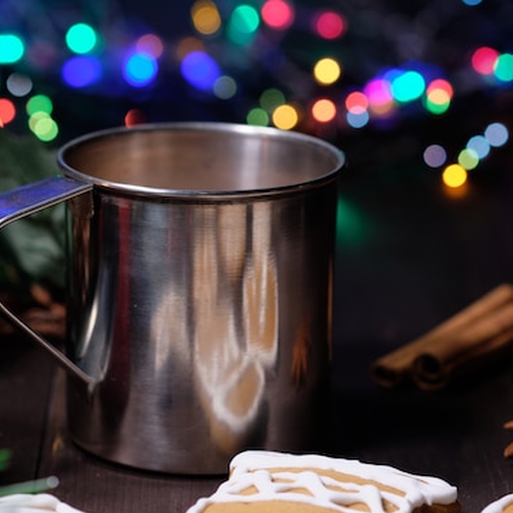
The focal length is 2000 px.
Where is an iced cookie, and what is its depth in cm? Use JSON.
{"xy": [393, 486], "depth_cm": 56.6}
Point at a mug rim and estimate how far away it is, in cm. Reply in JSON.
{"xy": [203, 127], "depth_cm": 66.5}
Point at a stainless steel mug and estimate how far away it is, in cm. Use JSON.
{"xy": [186, 289], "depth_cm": 59.7}
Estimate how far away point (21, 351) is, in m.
0.715
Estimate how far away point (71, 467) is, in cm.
62.6
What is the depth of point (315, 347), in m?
0.621
